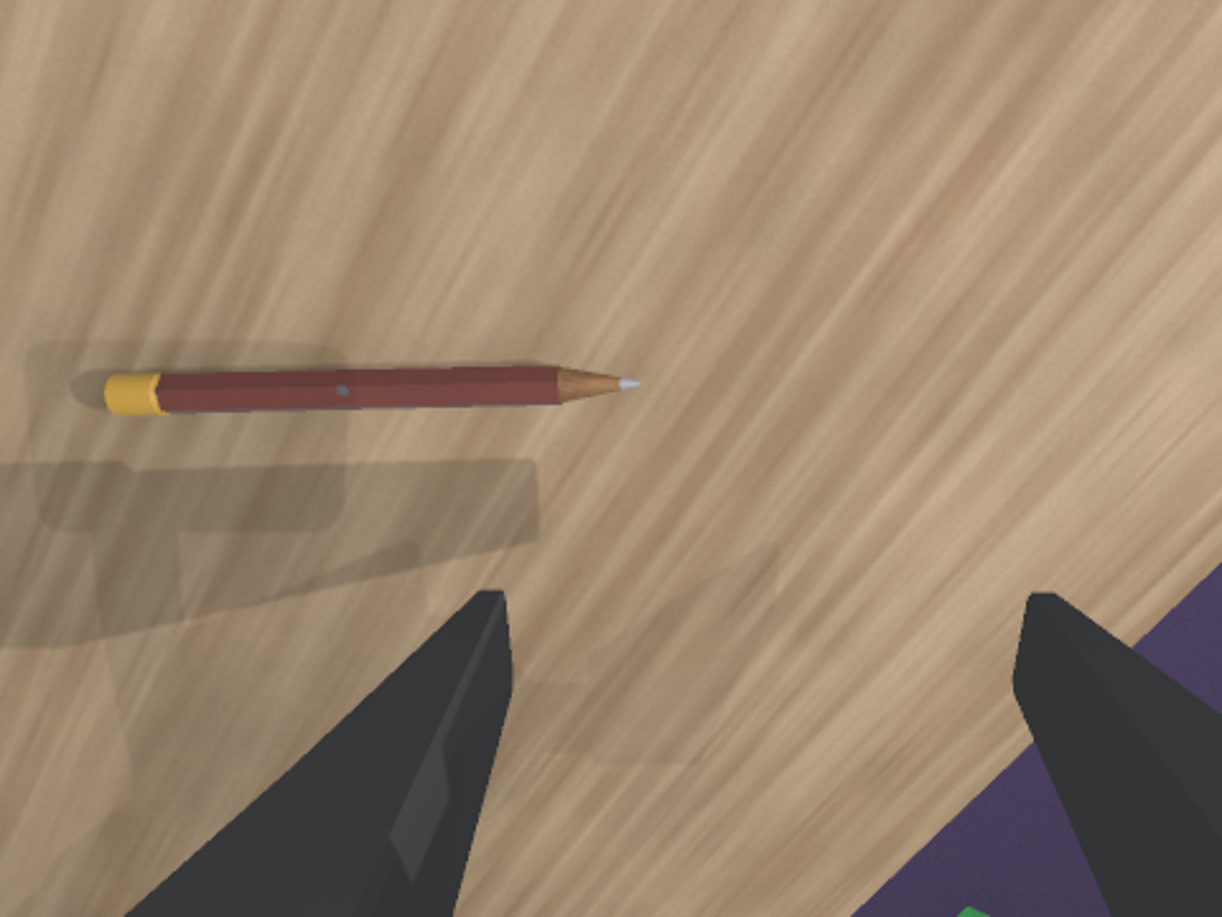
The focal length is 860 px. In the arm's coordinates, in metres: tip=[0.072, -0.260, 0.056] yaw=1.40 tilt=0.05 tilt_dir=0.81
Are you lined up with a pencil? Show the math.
Pencil: at (352, 388)
Where the gripper would land: (732, 452)
Error right in the image ≈ -0.076 m
Error up in the image ≈ 0.018 m
Image right, in the arm's axes = (cos(yaw), sin(yaw)) = (cos(1.40), sin(1.40)) = (0.170, 0.985)
Image up, in the arm's axes = (-sin(yaw), cos(yaw)) = (-0.985, 0.170)
Move = error right · image right + error up · image up = -0.076 · (0.170, 0.985) + 0.018 · (-0.985, 0.170) = (-0.031, -0.072) m
Target = tip + move = (0.072, -0.260) + (-0.031, -0.072) = (0.041, -0.332) m
Distance to move = √((-0.031)² + (-0.072)²) = 0.078 m
Lined up (within 0.02 m)? 0.078 ≥ 0.02, so no
